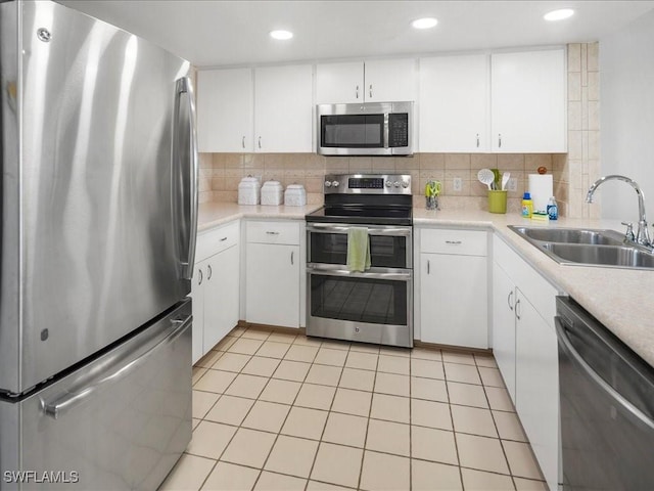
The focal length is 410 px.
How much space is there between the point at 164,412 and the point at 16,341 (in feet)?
2.27

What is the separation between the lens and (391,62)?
2.95 meters

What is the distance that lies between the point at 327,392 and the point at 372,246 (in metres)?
1.01

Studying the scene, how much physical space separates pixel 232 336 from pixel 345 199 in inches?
54.6

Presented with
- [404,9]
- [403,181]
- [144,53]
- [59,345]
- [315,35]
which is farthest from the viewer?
[403,181]

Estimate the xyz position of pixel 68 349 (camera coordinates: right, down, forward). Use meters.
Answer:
(-0.67, 0.27, 1.07)

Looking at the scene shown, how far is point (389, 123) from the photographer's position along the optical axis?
116 inches

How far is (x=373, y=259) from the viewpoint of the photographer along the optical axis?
2797 millimetres

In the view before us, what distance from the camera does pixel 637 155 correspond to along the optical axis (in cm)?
242

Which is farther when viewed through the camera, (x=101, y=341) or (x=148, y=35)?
(x=148, y=35)

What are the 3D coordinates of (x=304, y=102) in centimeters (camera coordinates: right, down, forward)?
(-18, -109, 314)

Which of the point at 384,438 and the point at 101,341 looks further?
the point at 384,438

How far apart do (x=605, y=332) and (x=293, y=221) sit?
2165 millimetres

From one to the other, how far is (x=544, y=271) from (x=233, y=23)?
2.11m

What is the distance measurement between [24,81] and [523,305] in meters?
1.87

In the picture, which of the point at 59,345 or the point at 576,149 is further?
the point at 576,149

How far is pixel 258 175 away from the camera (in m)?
3.63

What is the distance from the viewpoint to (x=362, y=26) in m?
2.40

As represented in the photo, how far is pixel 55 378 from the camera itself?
106cm

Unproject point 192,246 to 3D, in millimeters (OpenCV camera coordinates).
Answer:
(-517, 2, 1579)

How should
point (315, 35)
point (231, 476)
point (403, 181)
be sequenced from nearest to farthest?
point (231, 476), point (315, 35), point (403, 181)

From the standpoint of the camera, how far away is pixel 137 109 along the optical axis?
4.14 ft

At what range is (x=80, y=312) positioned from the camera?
110cm
